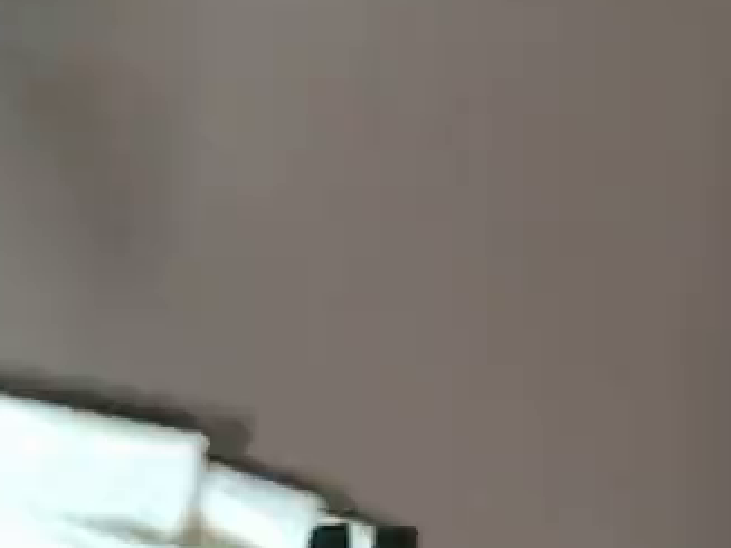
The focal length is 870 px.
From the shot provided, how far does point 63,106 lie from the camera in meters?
0.378

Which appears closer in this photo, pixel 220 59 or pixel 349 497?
pixel 349 497

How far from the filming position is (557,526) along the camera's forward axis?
1.074ft

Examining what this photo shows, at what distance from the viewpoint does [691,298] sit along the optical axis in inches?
12.92

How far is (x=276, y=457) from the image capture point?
347mm

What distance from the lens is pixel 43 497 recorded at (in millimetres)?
351

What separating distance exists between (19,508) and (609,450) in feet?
0.766

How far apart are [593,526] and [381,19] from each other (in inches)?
8.69

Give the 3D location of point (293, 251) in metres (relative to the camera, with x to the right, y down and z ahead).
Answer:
(-0.029, -0.009, 0.355)

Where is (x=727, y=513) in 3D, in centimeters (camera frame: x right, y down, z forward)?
(13.6, 9.0, 31.7)

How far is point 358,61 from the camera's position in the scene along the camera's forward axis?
36.0 centimetres

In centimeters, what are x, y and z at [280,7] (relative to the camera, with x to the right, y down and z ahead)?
(-3.6, -11.3, 36.9)

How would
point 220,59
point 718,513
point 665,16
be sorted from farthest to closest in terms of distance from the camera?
1. point 220,59
2. point 665,16
3. point 718,513

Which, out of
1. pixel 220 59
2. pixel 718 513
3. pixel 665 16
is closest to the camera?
pixel 718 513

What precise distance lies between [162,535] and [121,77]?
7.50 inches

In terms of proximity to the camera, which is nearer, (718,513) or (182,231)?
(718,513)

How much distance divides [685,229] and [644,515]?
0.364 ft

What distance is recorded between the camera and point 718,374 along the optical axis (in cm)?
32.3

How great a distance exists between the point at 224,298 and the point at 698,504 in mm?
202

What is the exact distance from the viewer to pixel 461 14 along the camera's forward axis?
14.00 inches

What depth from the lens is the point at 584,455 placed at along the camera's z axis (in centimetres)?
32.8

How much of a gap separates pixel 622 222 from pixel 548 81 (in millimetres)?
65
